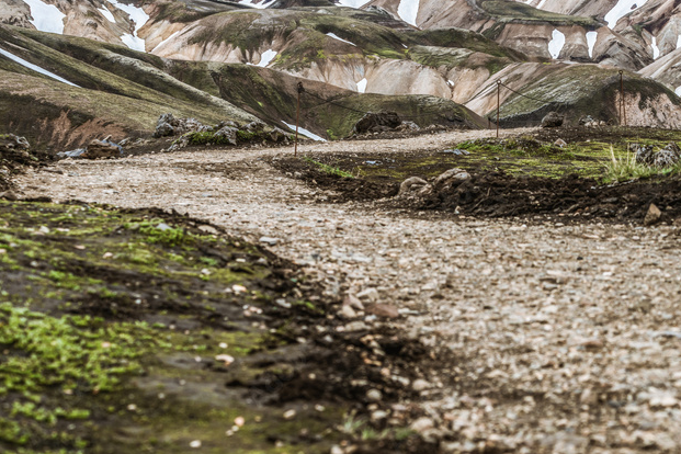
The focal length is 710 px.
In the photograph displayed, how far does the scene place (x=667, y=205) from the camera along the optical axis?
44.7ft

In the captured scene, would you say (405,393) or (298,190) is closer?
(405,393)

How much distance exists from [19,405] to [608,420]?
4.44 metres

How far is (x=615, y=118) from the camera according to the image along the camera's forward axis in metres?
74.2

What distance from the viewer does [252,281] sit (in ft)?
29.4

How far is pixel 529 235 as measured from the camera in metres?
12.6

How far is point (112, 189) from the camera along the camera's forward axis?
17.3 m

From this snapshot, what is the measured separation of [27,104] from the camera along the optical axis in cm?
4708

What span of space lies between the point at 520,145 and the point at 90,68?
198ft

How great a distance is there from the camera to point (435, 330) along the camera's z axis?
25.6ft

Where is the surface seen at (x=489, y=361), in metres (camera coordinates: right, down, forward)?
(1.46, 1.31, 6.89)

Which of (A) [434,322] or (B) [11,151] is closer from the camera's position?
(A) [434,322]

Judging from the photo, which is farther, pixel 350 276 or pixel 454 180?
pixel 454 180

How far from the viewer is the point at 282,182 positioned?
20.2 metres

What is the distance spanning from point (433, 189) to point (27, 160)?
1260cm

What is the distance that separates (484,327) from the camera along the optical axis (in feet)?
25.6

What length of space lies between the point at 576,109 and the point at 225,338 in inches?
3023

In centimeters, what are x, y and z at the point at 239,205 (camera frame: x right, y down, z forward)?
(-221, -48, 1566)

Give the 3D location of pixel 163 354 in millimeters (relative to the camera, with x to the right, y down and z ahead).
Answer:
(-1577, 1141, 6451)

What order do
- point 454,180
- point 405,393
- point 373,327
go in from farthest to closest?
1. point 454,180
2. point 373,327
3. point 405,393

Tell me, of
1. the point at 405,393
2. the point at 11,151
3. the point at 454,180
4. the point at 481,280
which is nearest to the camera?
the point at 405,393

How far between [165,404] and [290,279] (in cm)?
385

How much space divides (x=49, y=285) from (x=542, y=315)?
17.5ft
